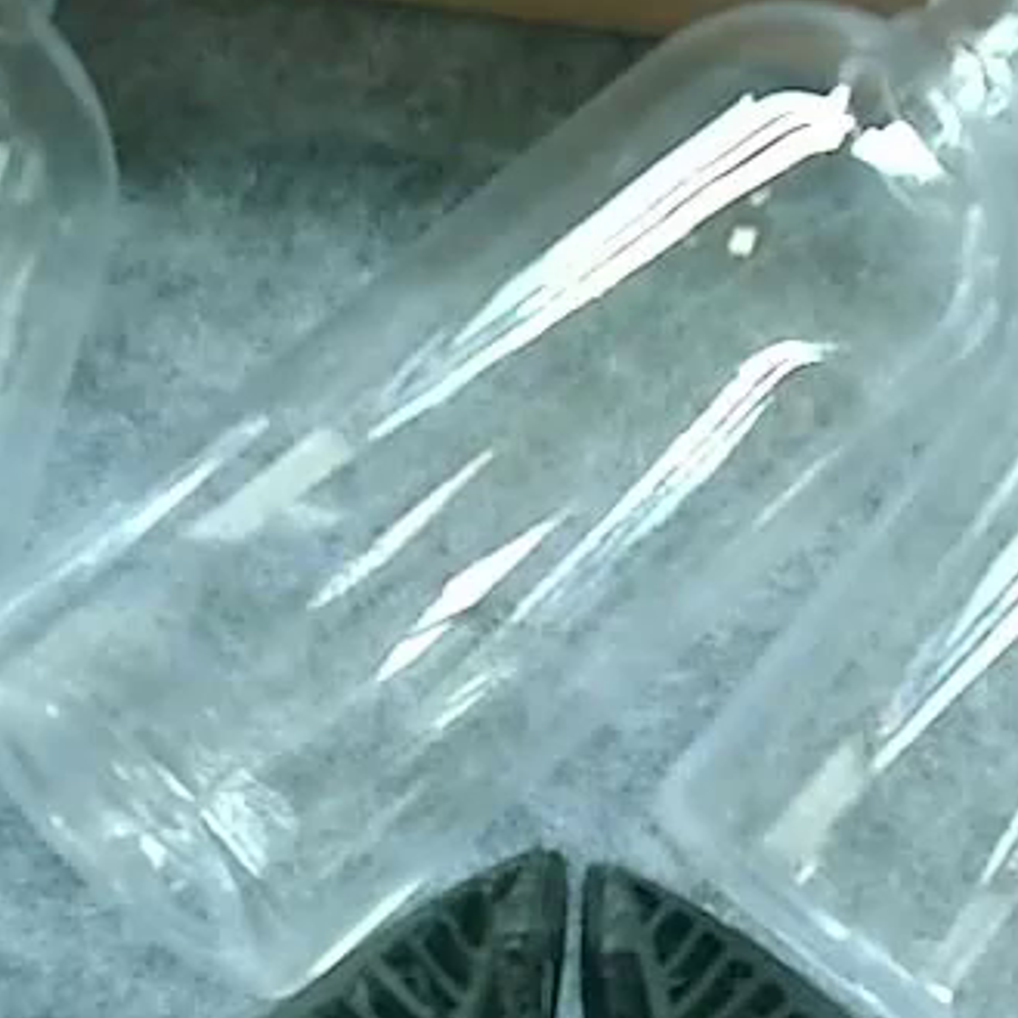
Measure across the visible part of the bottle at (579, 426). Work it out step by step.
Actual size ~ 4.7 cm
Opposite edges: (424, 238), (705, 579)
Size in the image = sqrt((705 - 424)**2 + (579 - 238)**2) = 442 px
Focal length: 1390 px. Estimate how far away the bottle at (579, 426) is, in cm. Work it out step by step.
Depth = focal length * actual size / size in the image = 1390 * 4.7 / 442 = 14.8 cm
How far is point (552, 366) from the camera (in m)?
0.15
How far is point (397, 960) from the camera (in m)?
0.11
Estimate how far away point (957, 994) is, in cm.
13.7
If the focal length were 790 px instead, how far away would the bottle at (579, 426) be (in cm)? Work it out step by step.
Depth = focal length * actual size / size in the image = 790 * 4.7 / 442 = 8.4 cm
